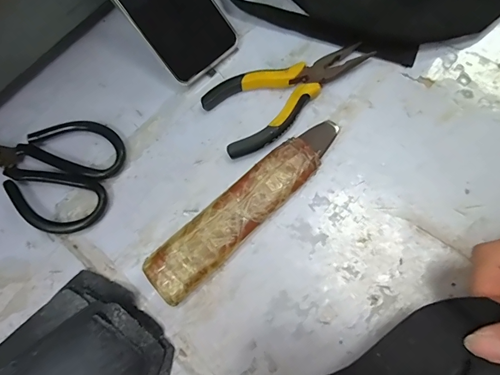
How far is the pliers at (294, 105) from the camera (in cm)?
32.9
